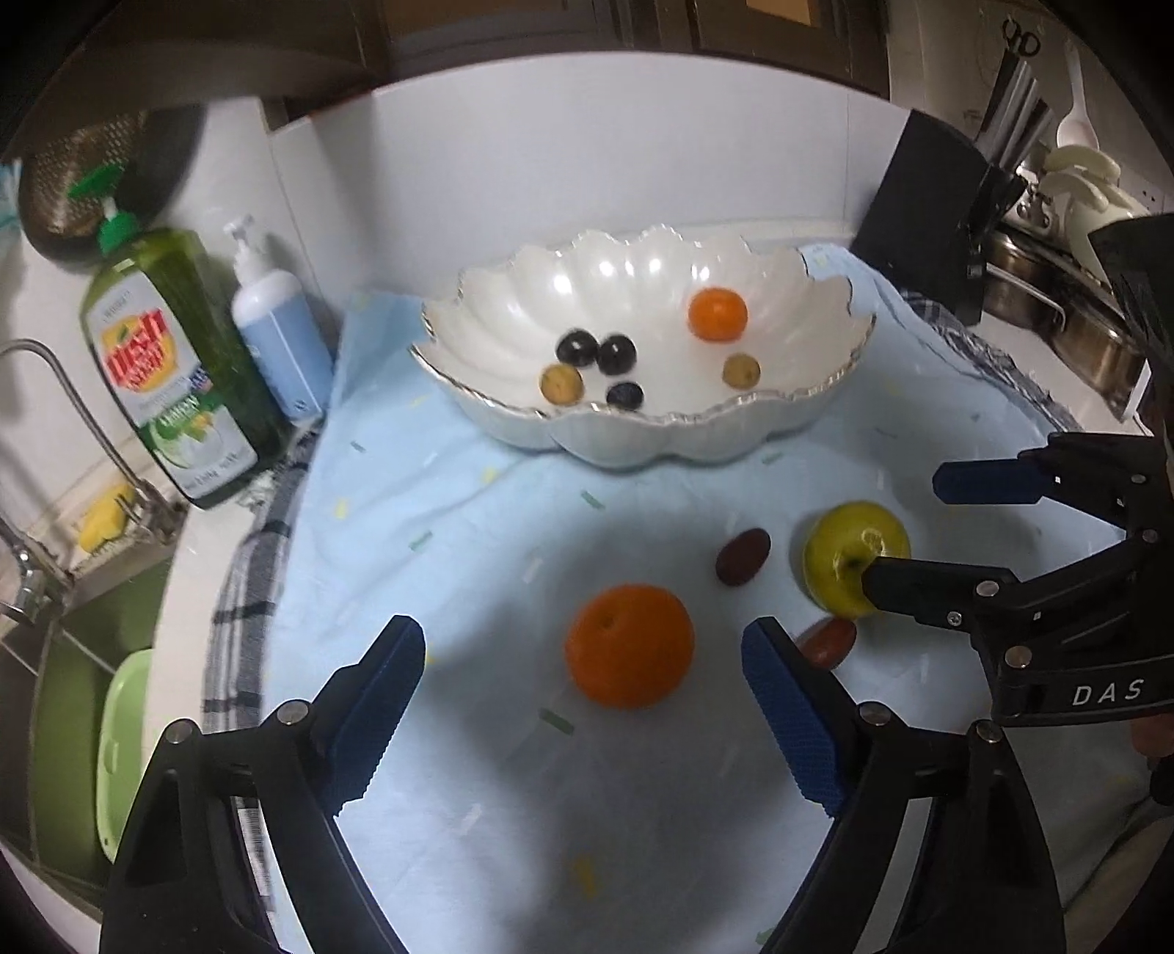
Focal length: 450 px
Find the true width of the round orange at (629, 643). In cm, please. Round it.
about 4 cm

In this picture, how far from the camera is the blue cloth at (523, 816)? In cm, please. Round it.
about 13 cm

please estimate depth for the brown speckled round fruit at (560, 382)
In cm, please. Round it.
about 26 cm

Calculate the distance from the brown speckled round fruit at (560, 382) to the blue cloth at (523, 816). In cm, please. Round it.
about 23 cm

